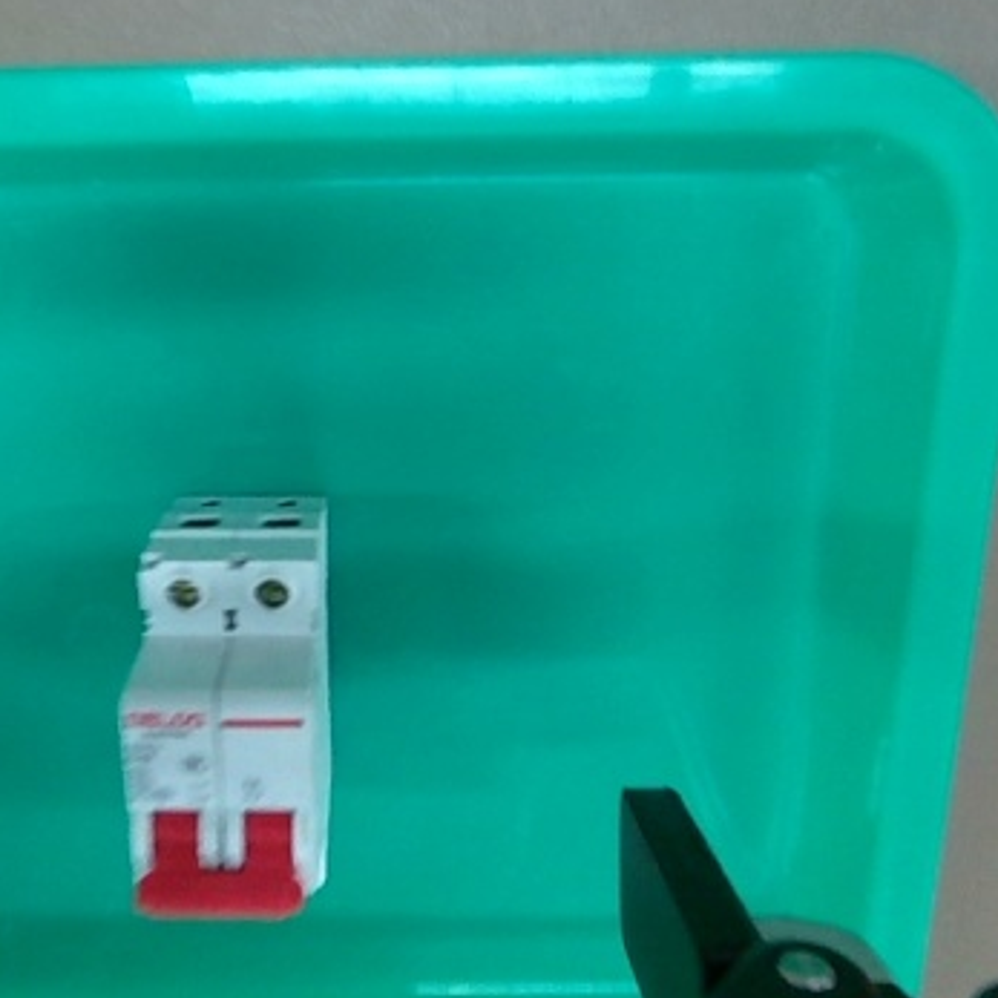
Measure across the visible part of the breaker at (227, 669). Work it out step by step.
Physical size ≈ 8.7 cm
Endpoints: (227, 499), (227, 916)
Size in pixels = 916 − 499 = 417 px
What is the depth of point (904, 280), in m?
0.229
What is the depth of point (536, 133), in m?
0.213
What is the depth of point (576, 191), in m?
0.240
